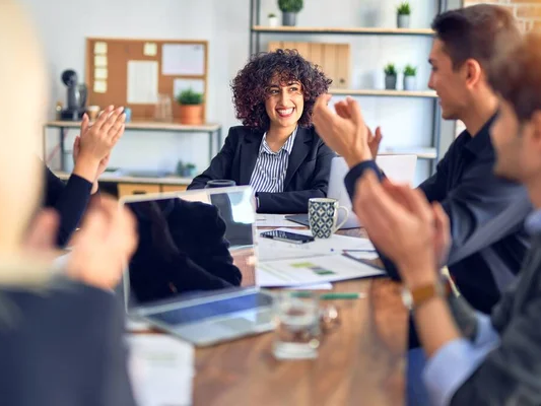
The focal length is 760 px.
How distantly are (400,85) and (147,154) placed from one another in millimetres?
1757

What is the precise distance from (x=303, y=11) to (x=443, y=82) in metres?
3.20

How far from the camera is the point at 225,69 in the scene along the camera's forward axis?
5088 mm

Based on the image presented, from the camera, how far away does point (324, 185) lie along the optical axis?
297 centimetres

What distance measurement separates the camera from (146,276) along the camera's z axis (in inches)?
54.8

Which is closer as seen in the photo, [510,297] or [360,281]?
[510,297]

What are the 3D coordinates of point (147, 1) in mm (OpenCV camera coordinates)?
(-815, -1338, 5069)

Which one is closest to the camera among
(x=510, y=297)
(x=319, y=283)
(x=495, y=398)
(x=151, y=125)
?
(x=495, y=398)

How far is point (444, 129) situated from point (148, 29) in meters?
2.06

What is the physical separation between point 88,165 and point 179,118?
3.04m

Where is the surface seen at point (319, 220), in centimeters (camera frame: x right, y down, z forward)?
(13, 5, 210)

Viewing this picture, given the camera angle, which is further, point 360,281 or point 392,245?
point 360,281

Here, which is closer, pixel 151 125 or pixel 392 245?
pixel 392 245

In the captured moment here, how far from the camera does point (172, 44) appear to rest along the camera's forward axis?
16.6 ft

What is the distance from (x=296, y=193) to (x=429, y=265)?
5.26 ft

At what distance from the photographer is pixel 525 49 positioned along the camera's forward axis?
112 cm

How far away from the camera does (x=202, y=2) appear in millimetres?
5036

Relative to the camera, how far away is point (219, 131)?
5124 mm

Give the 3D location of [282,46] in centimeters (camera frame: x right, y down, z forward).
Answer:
(8, -101, 491)

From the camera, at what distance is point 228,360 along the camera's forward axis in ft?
3.87

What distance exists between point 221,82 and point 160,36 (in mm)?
508

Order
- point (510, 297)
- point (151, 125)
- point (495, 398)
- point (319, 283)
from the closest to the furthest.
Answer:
1. point (495, 398)
2. point (510, 297)
3. point (319, 283)
4. point (151, 125)

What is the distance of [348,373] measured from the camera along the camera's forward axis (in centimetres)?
115
